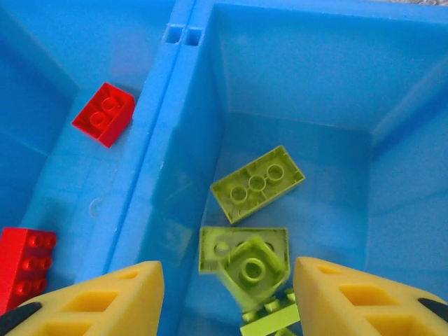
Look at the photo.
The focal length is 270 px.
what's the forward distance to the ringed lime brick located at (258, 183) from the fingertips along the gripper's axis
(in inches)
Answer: 4.5 in
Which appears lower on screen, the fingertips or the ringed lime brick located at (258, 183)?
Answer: the fingertips
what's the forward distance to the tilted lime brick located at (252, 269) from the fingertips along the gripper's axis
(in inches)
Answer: 2.6 in
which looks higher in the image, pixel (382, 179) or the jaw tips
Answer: pixel (382, 179)
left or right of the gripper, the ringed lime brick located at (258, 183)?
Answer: right
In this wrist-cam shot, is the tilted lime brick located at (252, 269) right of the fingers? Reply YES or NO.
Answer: YES
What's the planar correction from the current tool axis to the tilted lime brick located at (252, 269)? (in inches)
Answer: right 0.7 in / down 2.6 in
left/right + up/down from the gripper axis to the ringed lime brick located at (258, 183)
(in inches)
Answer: right 1.0 in / down 1.1 in
